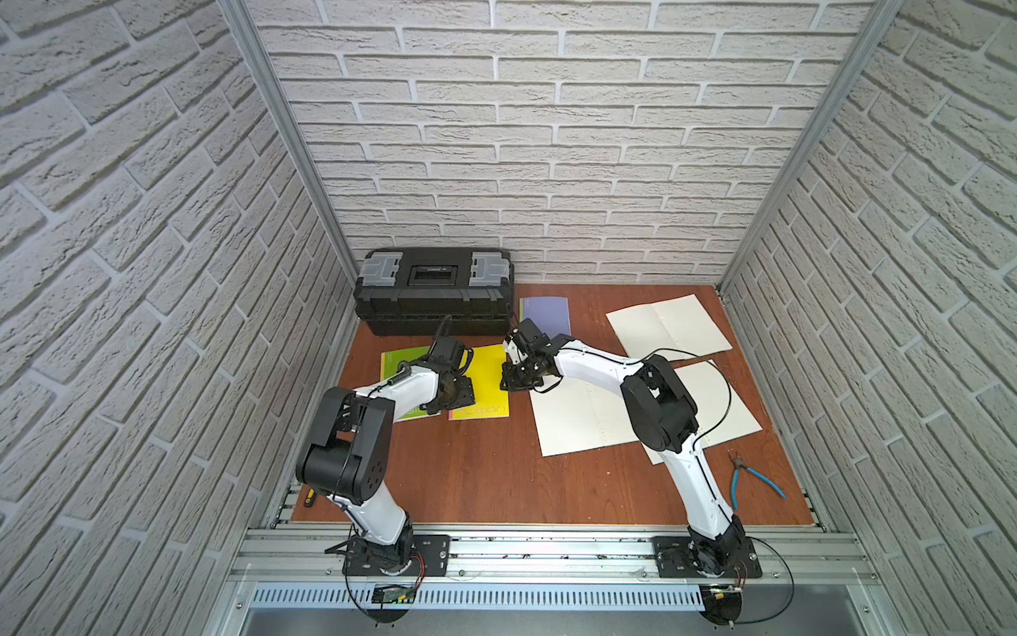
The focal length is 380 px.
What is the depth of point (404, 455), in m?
0.887
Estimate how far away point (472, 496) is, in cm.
83.1
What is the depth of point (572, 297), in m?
1.197
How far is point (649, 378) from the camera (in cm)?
63.4
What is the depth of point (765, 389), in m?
1.061
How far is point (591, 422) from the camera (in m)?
0.941
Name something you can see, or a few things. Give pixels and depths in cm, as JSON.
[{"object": "black plastic toolbox", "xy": [404, 291], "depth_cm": 97.1}]
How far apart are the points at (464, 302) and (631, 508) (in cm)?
60.6
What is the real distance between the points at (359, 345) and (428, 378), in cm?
52.9
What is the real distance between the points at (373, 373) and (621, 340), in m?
0.686
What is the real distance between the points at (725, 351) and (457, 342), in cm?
75.9
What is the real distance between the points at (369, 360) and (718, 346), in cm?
97.5
